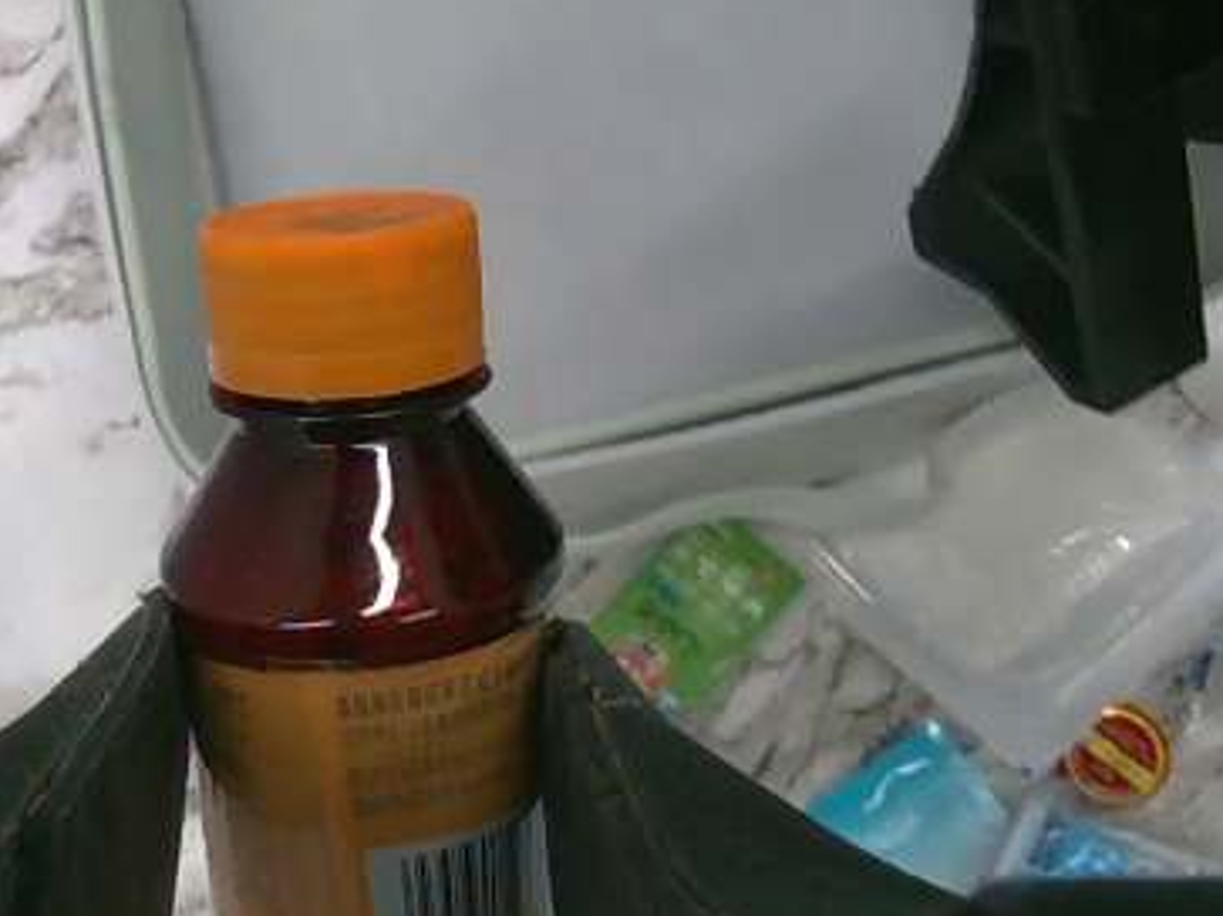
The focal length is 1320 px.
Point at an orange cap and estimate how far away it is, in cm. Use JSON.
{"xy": [341, 294], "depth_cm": 12.2}
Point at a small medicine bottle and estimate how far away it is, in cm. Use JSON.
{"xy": [365, 557], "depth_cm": 12.6}
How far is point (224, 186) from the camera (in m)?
0.394
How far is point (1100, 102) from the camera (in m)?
0.179
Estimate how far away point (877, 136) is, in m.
0.363
